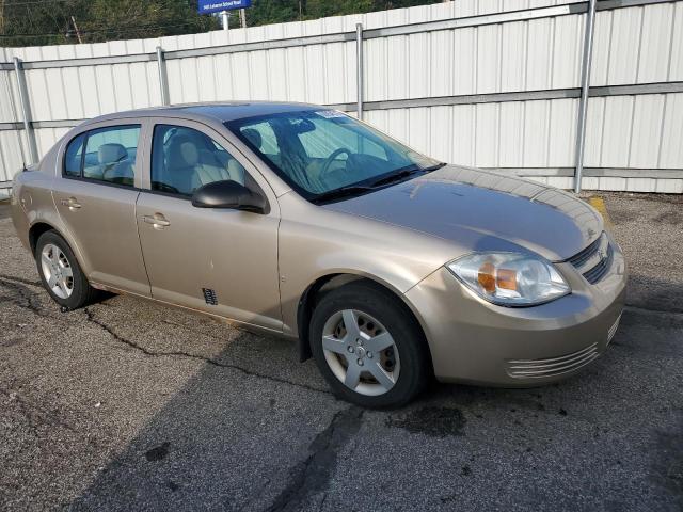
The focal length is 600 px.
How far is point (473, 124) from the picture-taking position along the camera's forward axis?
8.64m

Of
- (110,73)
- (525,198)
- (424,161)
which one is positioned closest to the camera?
(525,198)

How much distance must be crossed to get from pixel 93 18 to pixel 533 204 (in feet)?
163

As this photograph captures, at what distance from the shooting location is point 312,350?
336 cm

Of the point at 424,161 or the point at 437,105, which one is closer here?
the point at 424,161

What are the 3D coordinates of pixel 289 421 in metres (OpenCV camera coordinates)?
(-0.27, 0.87, 3.16)

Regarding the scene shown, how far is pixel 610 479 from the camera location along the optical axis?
2562mm

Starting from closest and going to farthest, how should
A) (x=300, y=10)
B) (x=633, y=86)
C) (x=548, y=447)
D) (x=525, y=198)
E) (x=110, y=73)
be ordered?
1. (x=548, y=447)
2. (x=525, y=198)
3. (x=633, y=86)
4. (x=110, y=73)
5. (x=300, y=10)

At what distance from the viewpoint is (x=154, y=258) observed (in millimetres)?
3990

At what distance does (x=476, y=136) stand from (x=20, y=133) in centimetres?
816

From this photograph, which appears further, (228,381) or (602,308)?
(228,381)

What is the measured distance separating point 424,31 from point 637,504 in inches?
293

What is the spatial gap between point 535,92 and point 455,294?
622 cm

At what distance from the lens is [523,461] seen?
8.93 ft

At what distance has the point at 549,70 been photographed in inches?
315

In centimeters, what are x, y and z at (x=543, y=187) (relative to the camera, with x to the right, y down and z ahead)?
(131, -45, 390)

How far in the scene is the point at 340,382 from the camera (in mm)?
3281

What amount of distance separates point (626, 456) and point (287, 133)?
2.60m

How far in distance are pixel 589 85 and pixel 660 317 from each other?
180 inches

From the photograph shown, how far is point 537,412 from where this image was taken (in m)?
3.11

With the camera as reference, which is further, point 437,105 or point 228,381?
point 437,105

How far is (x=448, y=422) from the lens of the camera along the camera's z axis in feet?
10.0

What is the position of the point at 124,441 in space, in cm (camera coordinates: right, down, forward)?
(-111, 94, 308)
